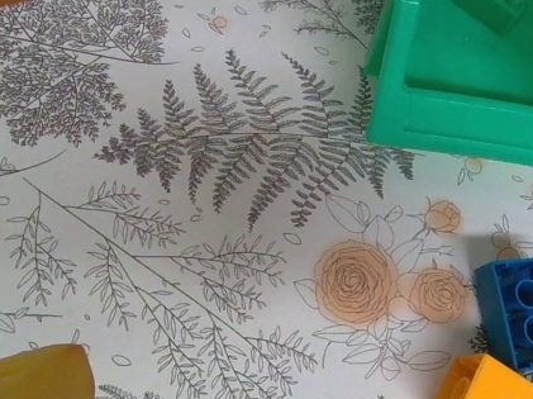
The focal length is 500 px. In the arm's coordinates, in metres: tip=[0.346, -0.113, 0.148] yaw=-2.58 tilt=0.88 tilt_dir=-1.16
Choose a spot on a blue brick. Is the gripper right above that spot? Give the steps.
Blue brick: pixel (520, 300)
Spot straight below the gripper: (281, 386)
Gap right in the picture ≈ 0.103 m
Gap up in the picture ≈ 0.033 m
Picture right, in the arm's axes = (cos(yaw), sin(yaw)) = (cos(-2.58), sin(-2.58)) = (-0.846, -0.533)
Picture up, in the arm's axes = (-sin(yaw), cos(yaw)) = (0.533, -0.846)
Move = gap right × picture right + gap up × picture up = 0.103 × (-0.846, -0.533) + 0.033 × (0.533, -0.846) = (-0.070, -0.083) m
New position = tip + move = (0.346, -0.113) + (-0.070, -0.083) = (0.276, -0.196) m
Length of the move = √((-0.070)² + (-0.083)²) = 0.109 m
Lined up (within 0.02 m)? 0.109 ≥ 0.02, so no
